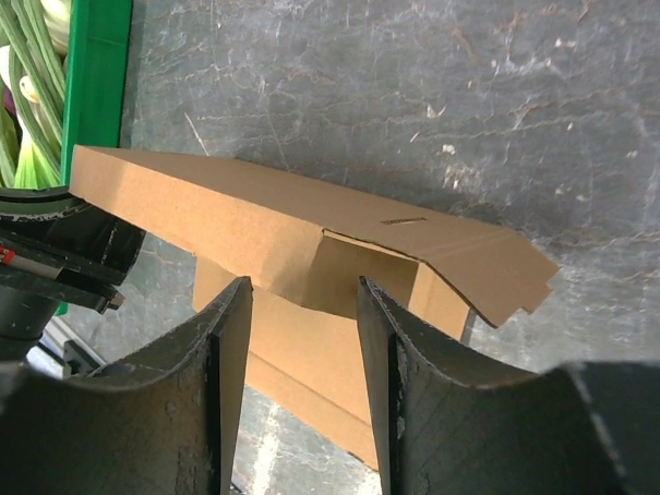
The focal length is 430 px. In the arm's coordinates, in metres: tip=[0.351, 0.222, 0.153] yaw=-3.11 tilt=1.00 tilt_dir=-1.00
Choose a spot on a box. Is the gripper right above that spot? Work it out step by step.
Box: at (304, 236)
Spot straight below the gripper: (305, 285)
Gap right in the image: about -0.002 m
Gap up in the image: about 0.018 m
Image right, in the arm's axes = (cos(yaw), sin(yaw)) = (cos(-3.11), sin(-3.11)) = (-1.000, -0.032)
Image up, in the arm's axes = (-sin(yaw), cos(yaw)) = (0.032, -1.000)
Move = gap right * image right + gap up * image up = -0.002 * (-1.000, -0.032) + 0.018 * (0.032, -1.000) = (0.003, -0.018) m
New position = tip + move = (0.351, 0.222) + (0.003, -0.018) = (0.354, 0.204) m
Length of the move = sqrt(0.003^2 + (-0.018)^2) = 0.018 m
Lined up (within 0.02 m)? 0.018 < 0.02, so yes
